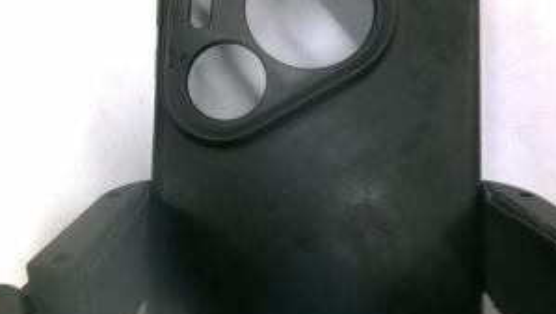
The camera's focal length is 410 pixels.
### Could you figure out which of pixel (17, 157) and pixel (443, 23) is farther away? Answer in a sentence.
Of pixel (17, 157) and pixel (443, 23), the more remote from the camera is pixel (17, 157).

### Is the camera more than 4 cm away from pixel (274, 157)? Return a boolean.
True

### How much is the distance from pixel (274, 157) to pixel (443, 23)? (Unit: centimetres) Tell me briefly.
The distance of pixel (274, 157) from pixel (443, 23) is about 4.4 cm.

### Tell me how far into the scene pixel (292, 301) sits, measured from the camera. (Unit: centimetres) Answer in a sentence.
Seen from the camera, pixel (292, 301) lies at a depth of 7.8 cm.

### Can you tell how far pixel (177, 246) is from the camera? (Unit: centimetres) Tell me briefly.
The distance from the camera to pixel (177, 246) is 8.1 cm.

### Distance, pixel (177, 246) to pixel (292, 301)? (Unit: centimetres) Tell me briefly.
Straight-line distance, pixel (177, 246) to pixel (292, 301): 2.6 cm.

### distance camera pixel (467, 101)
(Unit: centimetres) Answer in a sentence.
The estimated depth of pixel (467, 101) from the camera is 8.2 cm.

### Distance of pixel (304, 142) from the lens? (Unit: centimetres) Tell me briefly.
Pixel (304, 142) is at a depth of 8.0 cm.

